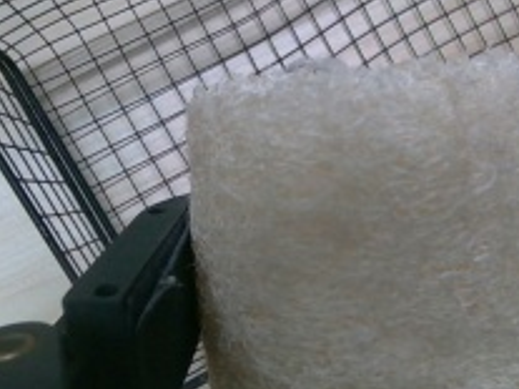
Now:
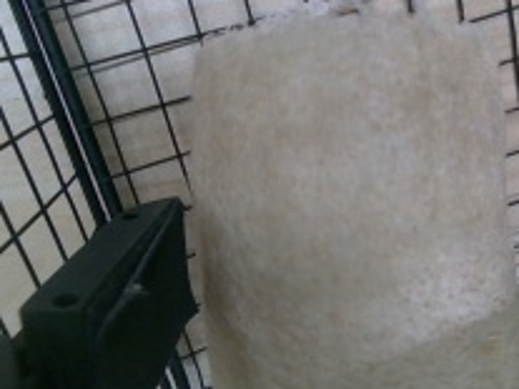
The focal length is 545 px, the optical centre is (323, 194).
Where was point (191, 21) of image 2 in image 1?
[132, 129]
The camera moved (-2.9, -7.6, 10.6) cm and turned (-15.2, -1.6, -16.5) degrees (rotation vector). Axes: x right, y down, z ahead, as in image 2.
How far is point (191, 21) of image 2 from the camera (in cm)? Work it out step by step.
Match in image 1: (132, 129)
Lens distortion: small
Without the rotation = (132, 129) rotated by (15.2, 1.6, 16.5) degrees = (183, -78)
Disparity in y = -78 - 21 = -99 px
Pixels from centre = -78 - 194 = -272 px
Depth = (focal length * move down - pixels from centre * move ahead) / disparity = (545 * (-7.6) - (-272) * 10.6) / (-99) = (-4142 - (-2883.2)) / (-99) = -1258.8 / (-99) = 12.7 cm
